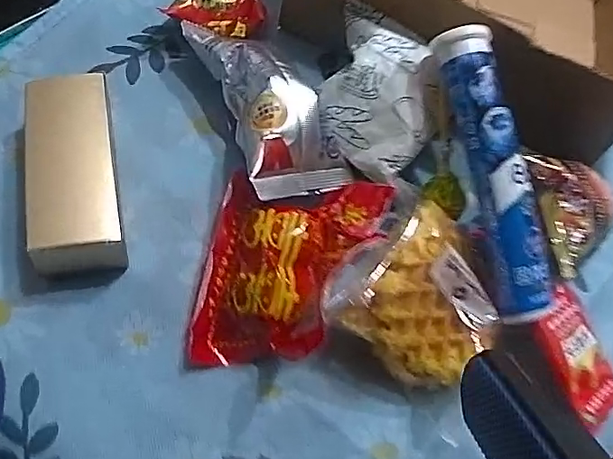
**what is distance of the gold box to the camera
Answer in a sentence.**
Looking through the camera, the gold box is about 26 centimeters away.

**At which pixel can you see a blue tube, and how far away, in cm?**
(492, 172), 24 centimeters

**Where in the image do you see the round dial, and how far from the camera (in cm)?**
No round dial in view, so I can't say.

**Give a pixel on a waffle pack, and its distance along the optical axis in cm.**
(409, 308), 23 centimeters

**Where in the image do you see a blue flowered cloth, and how far from the camera (in cm)?**
(140, 445), 23 centimeters

